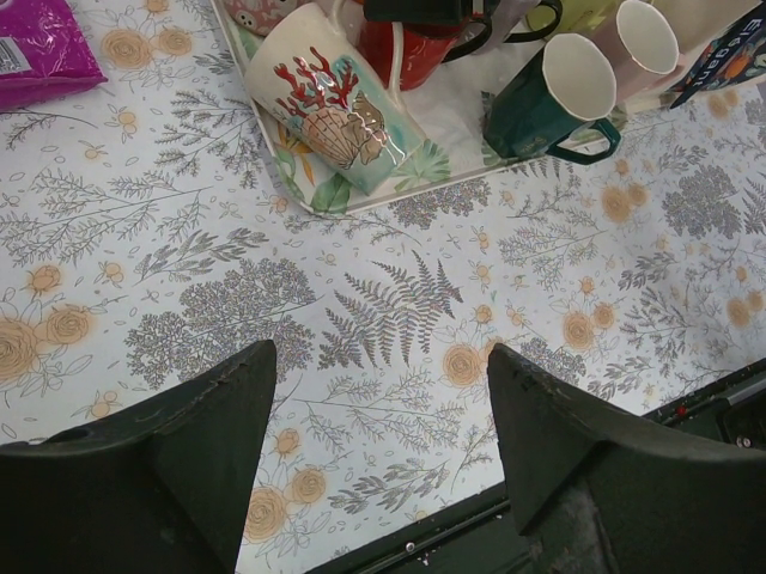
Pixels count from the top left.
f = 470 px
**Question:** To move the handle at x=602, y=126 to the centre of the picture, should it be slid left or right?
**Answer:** left

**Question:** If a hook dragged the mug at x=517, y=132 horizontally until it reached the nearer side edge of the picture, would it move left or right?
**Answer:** right

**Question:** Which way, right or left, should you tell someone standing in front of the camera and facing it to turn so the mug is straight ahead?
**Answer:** left

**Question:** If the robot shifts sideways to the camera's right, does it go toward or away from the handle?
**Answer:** toward

